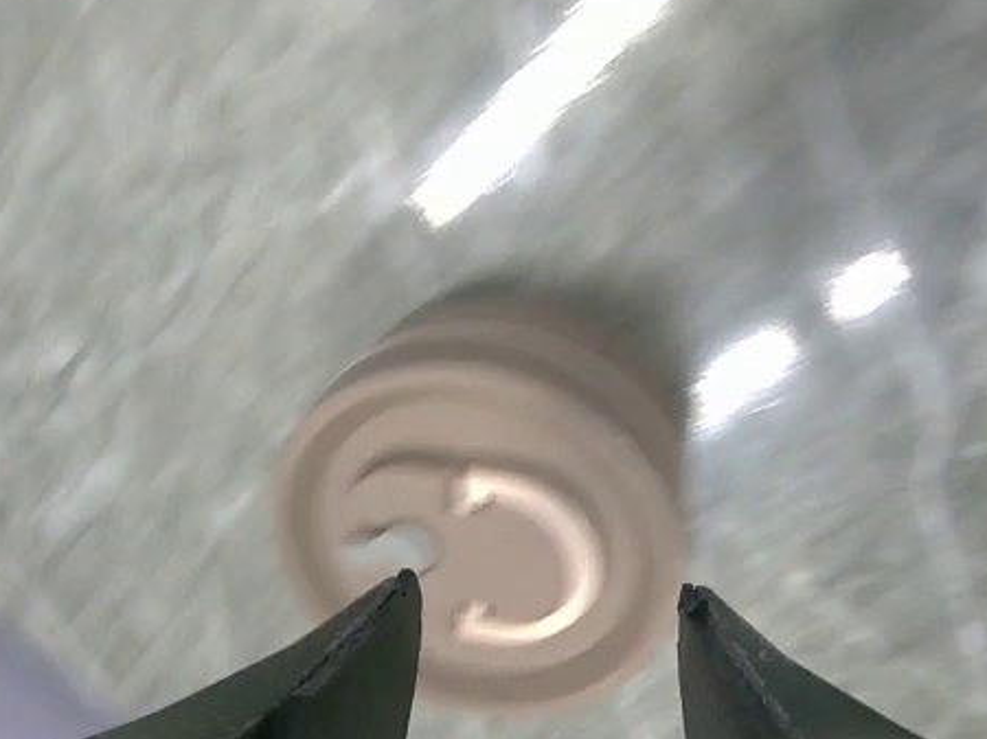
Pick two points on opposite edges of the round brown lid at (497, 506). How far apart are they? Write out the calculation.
Real size ≈ 10.9 cm
Edge pixels: (334, 389), (665, 627)
Apparent size = sqrt((665 - 334)^2 + (627 - 389)^2) = 408 px
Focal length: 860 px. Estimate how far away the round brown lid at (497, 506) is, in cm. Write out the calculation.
Distance = focal length * real size / apparent size = 860 * 10.9 / 408 = 23.0 cm
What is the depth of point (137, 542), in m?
0.335
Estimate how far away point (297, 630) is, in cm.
34.5
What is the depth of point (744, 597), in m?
0.303
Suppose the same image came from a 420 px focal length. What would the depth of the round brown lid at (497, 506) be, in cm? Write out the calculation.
Distance = focal length * real size / apparent size = 420 * 10.9 / 408 = 11.2 cm
